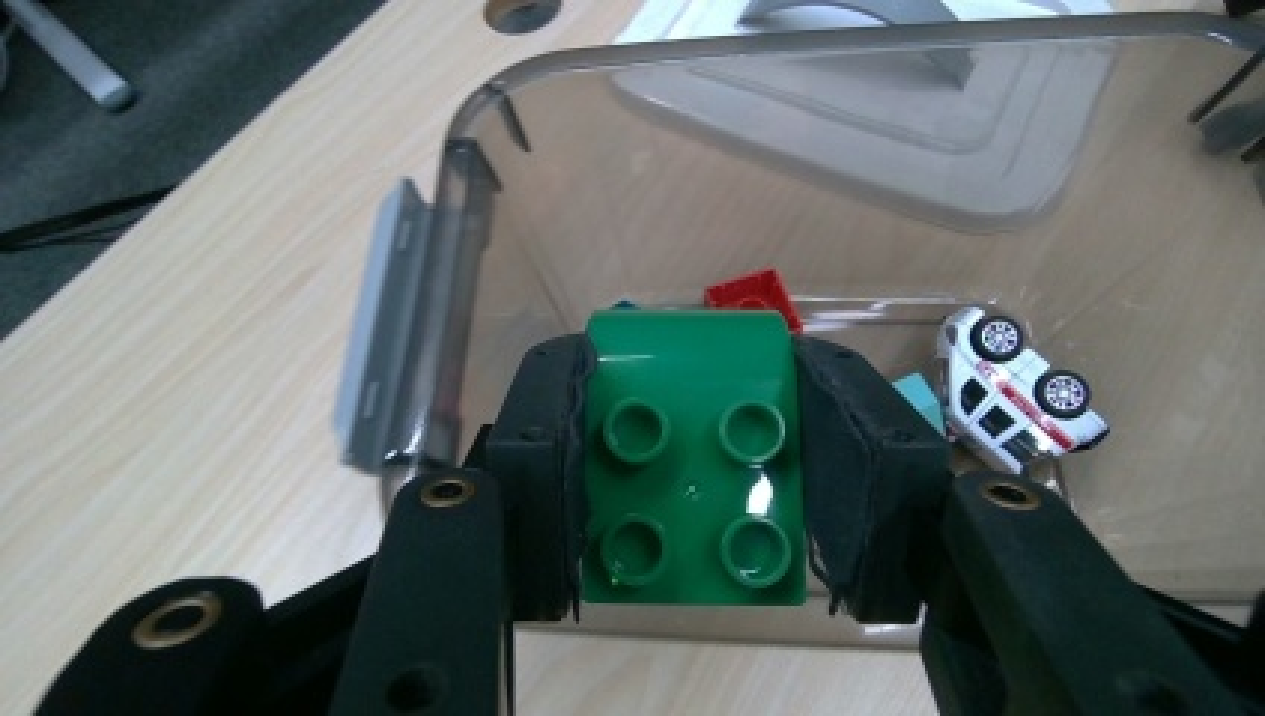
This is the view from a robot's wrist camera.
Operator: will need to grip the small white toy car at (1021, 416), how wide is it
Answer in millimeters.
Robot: 40
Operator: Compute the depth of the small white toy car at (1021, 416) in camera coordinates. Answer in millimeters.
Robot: 227
